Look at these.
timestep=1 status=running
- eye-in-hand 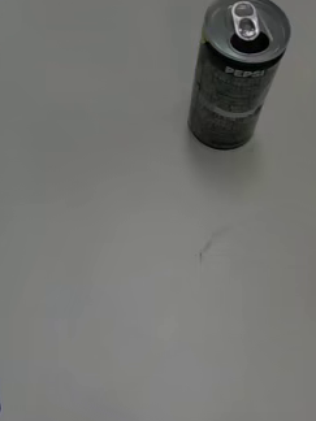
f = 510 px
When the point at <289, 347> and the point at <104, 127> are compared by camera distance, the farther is the point at <104, 127>.
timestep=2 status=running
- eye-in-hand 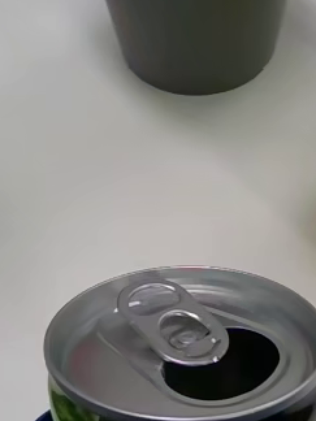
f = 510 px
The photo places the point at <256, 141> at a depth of 0.446m.
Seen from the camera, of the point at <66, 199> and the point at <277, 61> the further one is the point at <277, 61>.
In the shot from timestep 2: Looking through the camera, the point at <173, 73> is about 0.460m away.
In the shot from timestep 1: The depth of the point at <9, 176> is 0.355m.
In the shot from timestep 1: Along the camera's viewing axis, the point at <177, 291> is 0.332m out.
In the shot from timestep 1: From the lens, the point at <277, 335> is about 0.327m away.
